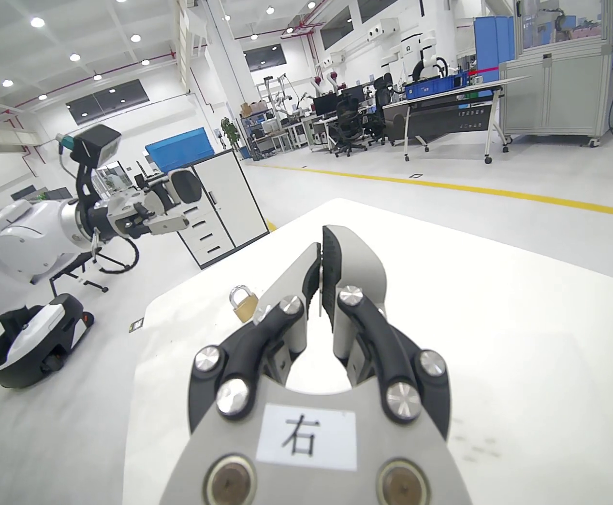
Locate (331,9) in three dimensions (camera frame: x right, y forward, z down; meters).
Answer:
(0.688, 5.429, -6.515)

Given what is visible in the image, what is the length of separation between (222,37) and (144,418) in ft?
19.652

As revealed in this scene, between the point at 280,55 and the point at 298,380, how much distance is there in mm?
7977

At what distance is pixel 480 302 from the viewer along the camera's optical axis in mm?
279

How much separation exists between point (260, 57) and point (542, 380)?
7892 mm

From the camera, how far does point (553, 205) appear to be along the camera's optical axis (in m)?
1.340

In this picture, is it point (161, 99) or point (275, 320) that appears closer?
point (275, 320)

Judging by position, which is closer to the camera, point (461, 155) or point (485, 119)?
point (485, 119)

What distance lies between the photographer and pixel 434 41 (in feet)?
8.924

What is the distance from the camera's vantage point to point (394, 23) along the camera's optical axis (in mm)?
4899

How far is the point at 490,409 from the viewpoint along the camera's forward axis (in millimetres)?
194

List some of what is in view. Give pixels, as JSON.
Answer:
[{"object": "thin key", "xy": [320, 299]}]

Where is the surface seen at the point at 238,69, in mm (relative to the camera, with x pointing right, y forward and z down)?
(-1428, 4423, -3835)

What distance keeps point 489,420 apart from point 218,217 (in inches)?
82.08

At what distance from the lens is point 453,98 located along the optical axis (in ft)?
7.469

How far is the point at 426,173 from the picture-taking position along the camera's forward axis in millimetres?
2387

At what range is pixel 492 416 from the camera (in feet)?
0.622

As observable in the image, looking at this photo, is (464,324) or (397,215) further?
(397,215)
